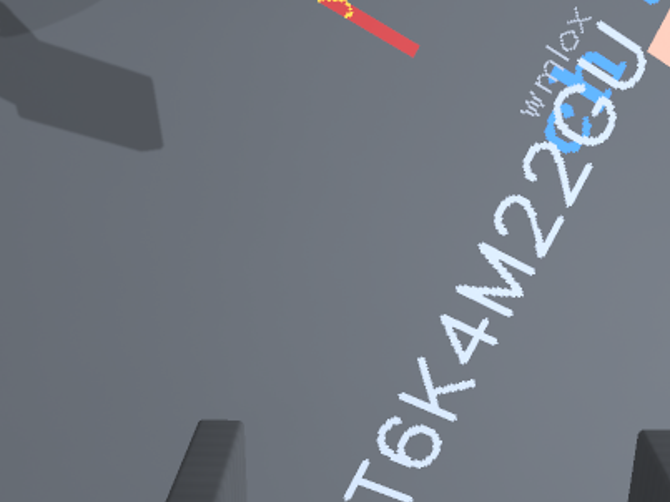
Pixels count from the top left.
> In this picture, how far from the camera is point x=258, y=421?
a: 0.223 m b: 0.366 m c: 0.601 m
a: 0.223 m
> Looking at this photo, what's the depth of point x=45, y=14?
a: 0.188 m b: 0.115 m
a: 0.188 m
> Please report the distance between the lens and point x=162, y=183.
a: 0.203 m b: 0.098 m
a: 0.203 m
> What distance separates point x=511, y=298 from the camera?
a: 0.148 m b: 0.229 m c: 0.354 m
b: 0.229 m
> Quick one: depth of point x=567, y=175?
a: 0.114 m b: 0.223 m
b: 0.223 m
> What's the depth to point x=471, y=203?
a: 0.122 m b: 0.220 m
b: 0.220 m
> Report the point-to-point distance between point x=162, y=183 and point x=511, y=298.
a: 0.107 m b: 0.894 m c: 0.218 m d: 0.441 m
a: 0.107 m
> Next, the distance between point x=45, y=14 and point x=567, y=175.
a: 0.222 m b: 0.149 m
b: 0.149 m
